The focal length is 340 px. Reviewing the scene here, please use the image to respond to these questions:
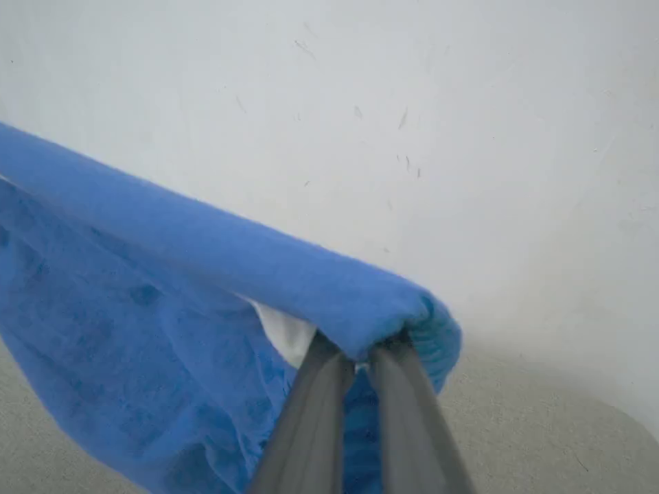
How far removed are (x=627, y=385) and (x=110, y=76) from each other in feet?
3.442

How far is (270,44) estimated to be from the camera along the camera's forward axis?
0.481 metres

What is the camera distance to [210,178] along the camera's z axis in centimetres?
69.9

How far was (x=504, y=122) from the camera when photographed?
1.221 ft

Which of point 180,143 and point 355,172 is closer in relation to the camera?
point 355,172

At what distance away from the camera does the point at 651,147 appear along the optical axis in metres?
0.307

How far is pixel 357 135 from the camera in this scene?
1.573ft

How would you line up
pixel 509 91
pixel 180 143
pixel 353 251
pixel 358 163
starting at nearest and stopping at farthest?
pixel 509 91
pixel 358 163
pixel 353 251
pixel 180 143

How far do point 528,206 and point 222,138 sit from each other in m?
0.507

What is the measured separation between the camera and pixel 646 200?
32.9cm

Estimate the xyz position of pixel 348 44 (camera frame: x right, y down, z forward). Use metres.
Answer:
(0.024, -0.246, 0.424)

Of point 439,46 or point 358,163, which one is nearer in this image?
point 439,46

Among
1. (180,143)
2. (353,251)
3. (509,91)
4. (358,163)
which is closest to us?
(509,91)

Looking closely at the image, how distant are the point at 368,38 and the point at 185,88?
1.157 feet

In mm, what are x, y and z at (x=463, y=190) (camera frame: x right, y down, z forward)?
(177, -76, 435)

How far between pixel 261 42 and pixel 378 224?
299mm

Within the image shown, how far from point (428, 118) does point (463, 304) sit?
0.958 ft

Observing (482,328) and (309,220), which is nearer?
(482,328)

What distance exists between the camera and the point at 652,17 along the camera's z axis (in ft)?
0.878

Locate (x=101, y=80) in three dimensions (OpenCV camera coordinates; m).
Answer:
(-0.449, -0.328, 0.720)

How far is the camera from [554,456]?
1.070ft

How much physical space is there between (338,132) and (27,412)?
1.677 feet

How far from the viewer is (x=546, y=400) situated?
1.275 ft
